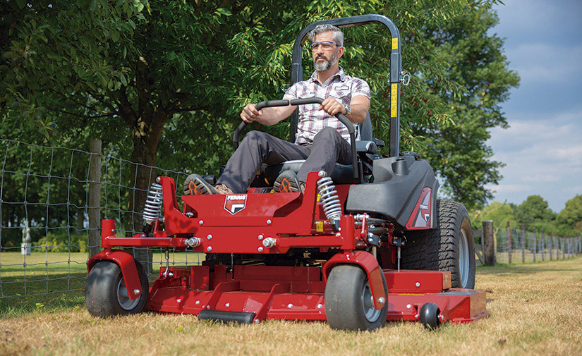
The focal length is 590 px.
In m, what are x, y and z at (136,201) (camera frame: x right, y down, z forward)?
(-2.61, 0.39, 9.89)

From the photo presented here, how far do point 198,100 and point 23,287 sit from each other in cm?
362

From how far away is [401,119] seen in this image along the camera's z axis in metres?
9.00

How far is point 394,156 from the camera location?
478 cm

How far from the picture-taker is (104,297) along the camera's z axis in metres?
3.87

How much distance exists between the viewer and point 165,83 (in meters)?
8.84

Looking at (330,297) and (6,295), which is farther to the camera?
(6,295)

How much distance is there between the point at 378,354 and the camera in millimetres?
2797

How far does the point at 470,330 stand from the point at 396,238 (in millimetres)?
1159

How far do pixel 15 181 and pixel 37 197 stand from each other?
18.3ft

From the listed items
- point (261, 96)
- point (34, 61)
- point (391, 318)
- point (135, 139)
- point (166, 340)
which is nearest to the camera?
point (166, 340)

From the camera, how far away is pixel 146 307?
13.8 feet

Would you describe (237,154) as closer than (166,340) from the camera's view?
No

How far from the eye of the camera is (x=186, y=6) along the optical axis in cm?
771

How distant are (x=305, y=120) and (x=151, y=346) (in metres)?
2.54

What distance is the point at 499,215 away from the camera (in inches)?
2788

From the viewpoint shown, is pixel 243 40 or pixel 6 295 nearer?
pixel 6 295

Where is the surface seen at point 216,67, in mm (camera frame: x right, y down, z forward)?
(-1094, -1621, 8570)

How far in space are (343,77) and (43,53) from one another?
3.19m

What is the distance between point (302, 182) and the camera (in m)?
3.86

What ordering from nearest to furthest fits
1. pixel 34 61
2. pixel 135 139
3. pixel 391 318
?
pixel 391 318
pixel 34 61
pixel 135 139

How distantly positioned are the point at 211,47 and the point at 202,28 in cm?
92

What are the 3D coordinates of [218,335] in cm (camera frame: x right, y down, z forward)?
(-40, 87, 322)
